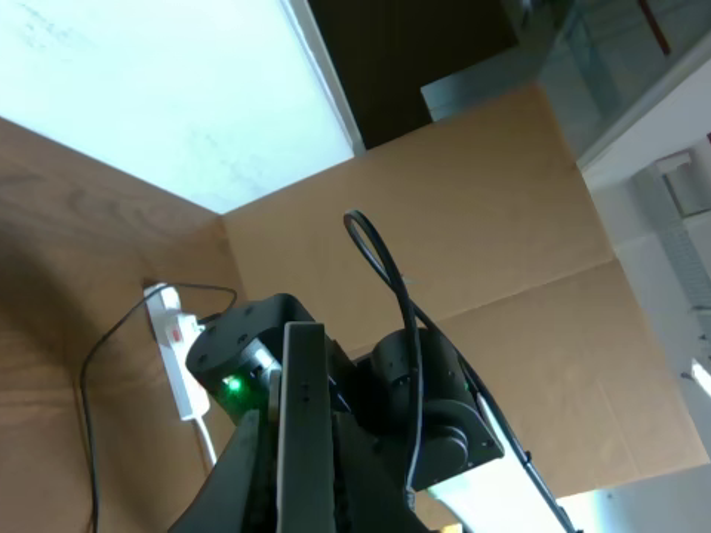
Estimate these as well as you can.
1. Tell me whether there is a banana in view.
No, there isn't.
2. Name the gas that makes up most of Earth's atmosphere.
Nitrogen
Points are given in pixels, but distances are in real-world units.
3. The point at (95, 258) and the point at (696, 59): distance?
about 167.7 centimetres
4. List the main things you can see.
Cardboard panel, power strip, black cables, black robot parts, wooden surface, white panel
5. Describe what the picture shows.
A tilted view past black robot parts and cables shows a white power strip on a brown wooden surface, with a large cardboard panel and a white panel behind it.
